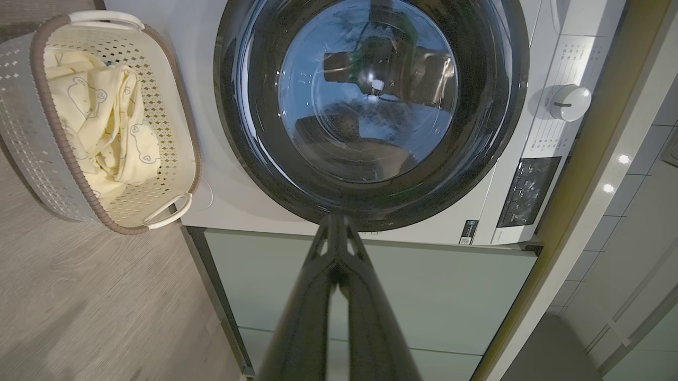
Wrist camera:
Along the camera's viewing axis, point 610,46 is 357 mm out.
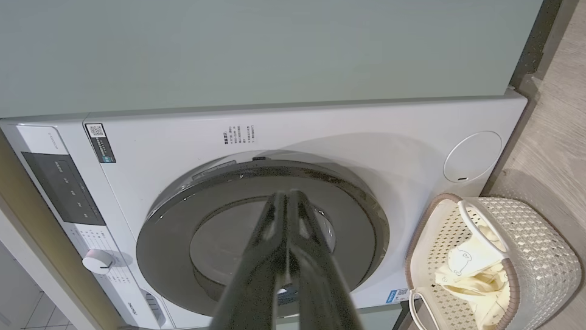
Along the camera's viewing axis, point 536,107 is 507 mm out.
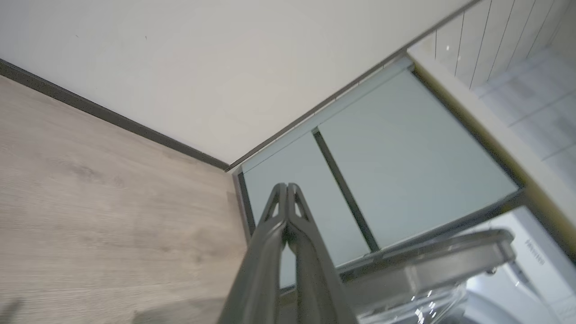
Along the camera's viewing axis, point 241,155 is 1009 mm out.
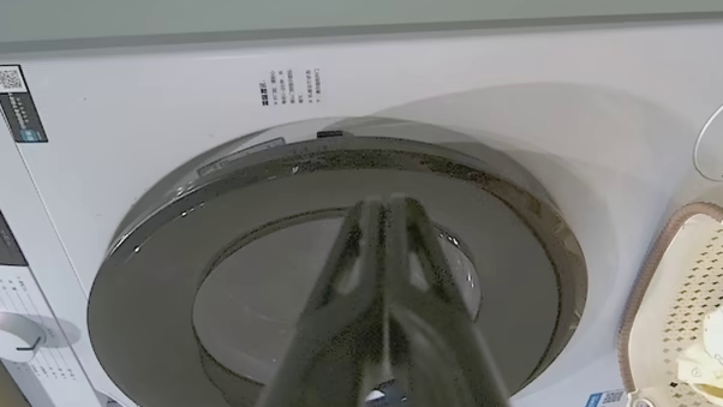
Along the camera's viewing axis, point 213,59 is 415 mm out.
